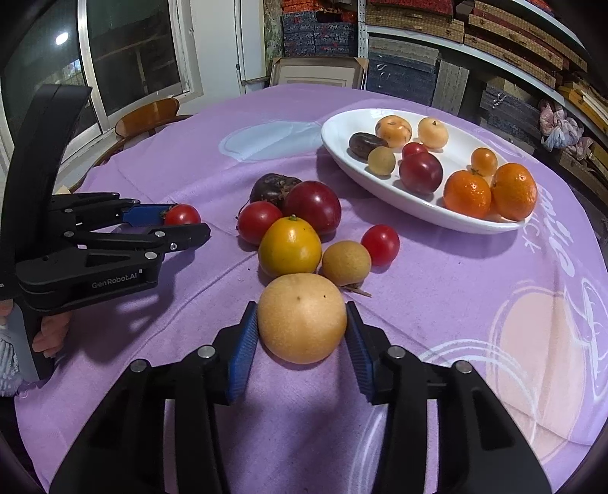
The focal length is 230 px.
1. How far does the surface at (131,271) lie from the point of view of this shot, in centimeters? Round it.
9cm.
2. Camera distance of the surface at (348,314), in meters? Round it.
0.11m.
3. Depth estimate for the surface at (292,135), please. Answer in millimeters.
305mm.
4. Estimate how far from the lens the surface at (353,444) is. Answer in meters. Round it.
0.08m.
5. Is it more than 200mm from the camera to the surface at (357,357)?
Nope.
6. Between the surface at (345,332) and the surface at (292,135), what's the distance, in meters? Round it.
0.29m.
